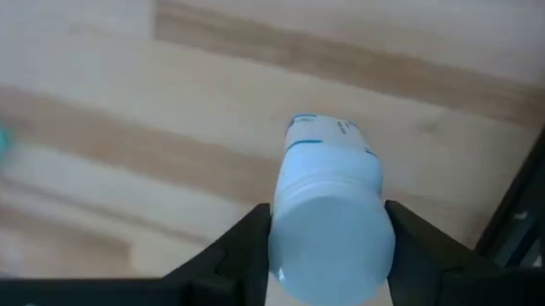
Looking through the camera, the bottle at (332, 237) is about 84 mm away.
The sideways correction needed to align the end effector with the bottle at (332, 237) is 2 mm to the right.
